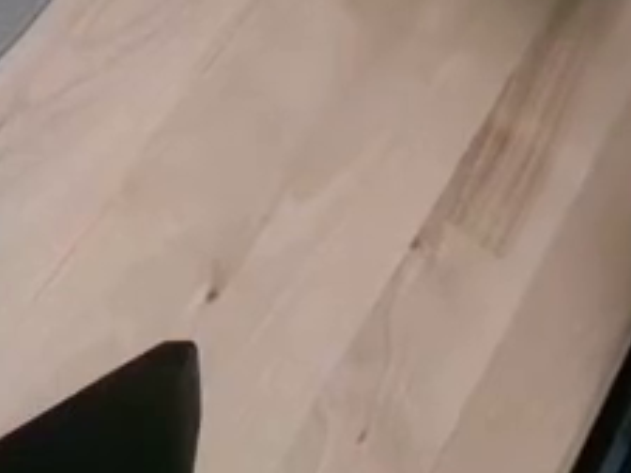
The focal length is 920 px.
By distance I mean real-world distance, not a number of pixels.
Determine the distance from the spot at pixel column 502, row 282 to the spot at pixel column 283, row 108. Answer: That's roughly 4.1 inches.
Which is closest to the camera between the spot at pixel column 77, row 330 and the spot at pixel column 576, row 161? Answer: The spot at pixel column 77, row 330, by the look of it.
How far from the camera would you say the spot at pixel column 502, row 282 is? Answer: Roughly 13.3 inches.
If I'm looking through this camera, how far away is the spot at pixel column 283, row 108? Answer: About 12.6 inches.
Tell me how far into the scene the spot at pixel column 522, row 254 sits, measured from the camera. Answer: It's roughly 13.5 inches from the lens.
